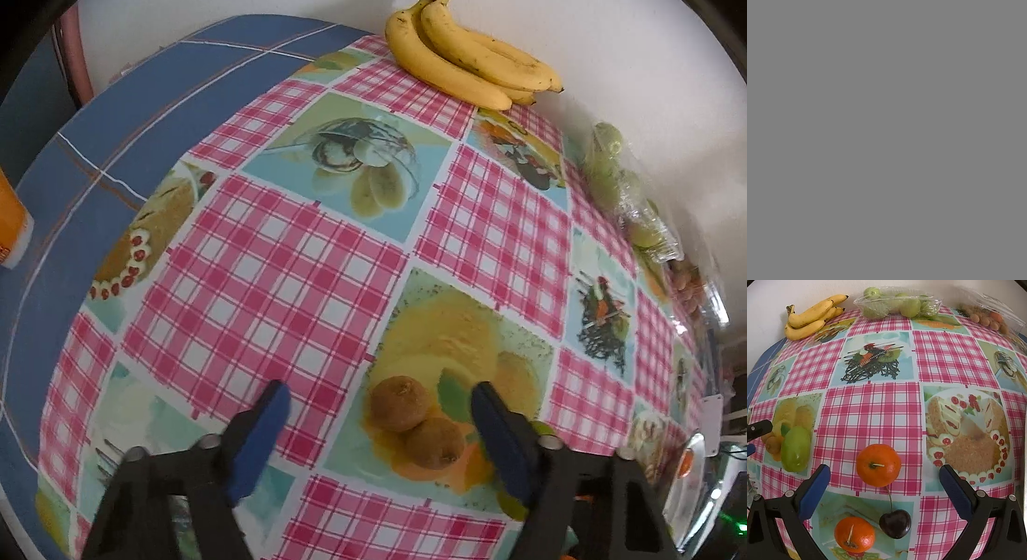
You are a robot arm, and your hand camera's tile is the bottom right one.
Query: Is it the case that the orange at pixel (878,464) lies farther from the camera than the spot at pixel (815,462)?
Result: no
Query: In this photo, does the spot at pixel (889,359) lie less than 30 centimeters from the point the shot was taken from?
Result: yes
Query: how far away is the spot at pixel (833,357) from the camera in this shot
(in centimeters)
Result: Roughly 19.4 centimeters from the viewpoint.
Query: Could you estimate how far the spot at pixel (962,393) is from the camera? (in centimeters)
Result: Depth: 13.7 centimeters.
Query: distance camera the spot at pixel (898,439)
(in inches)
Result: Roughly 5.0 inches from the viewpoint.
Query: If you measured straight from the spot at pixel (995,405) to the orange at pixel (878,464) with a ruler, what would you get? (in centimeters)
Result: The distance is about 15.8 centimeters.
